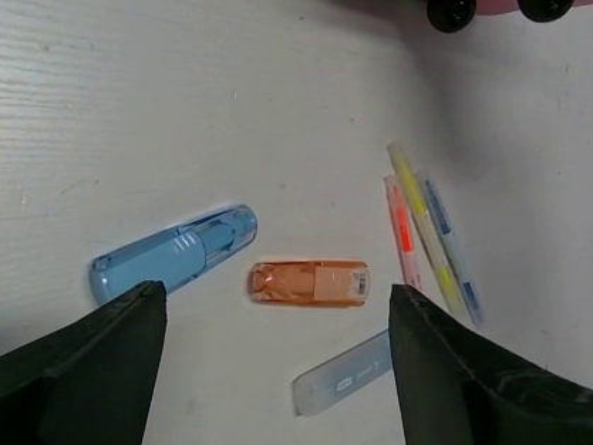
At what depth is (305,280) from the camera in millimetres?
299

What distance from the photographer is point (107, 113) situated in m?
0.23

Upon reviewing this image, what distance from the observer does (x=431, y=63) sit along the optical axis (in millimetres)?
401

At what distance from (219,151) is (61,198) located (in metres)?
0.08

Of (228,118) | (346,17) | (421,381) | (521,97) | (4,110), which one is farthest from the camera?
(521,97)

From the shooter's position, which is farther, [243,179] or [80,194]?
[243,179]

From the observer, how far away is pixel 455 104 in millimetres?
424

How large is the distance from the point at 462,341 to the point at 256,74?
8.56 inches

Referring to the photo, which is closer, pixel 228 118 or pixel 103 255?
pixel 103 255

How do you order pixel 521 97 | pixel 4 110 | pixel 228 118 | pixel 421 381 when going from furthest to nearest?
pixel 521 97
pixel 228 118
pixel 4 110
pixel 421 381

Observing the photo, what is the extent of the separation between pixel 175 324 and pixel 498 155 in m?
0.33

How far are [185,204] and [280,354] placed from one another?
3.99 inches

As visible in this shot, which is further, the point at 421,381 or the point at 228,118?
the point at 228,118

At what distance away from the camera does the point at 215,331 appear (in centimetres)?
27.3

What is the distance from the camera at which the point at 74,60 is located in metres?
0.22

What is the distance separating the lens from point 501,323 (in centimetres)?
48.7

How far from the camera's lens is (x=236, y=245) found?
0.882 ft

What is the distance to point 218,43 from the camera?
271 millimetres

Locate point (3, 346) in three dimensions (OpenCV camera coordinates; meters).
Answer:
(-0.109, 0.046, 0.205)

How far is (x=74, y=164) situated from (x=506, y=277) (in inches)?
15.40

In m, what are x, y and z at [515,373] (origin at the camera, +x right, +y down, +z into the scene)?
(0.034, 0.023, 0.085)

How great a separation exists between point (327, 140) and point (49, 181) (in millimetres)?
162

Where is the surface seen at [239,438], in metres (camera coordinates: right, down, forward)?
(-0.029, 0.111, 0.284)
